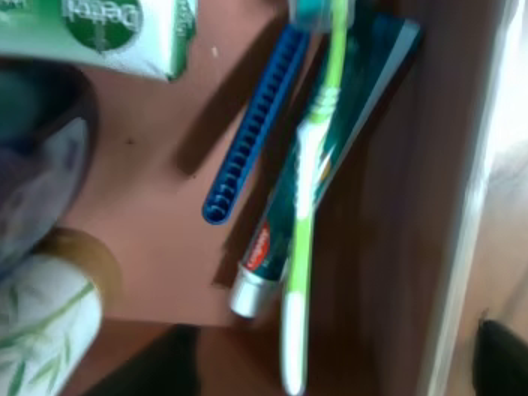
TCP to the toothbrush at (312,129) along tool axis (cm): 9.8
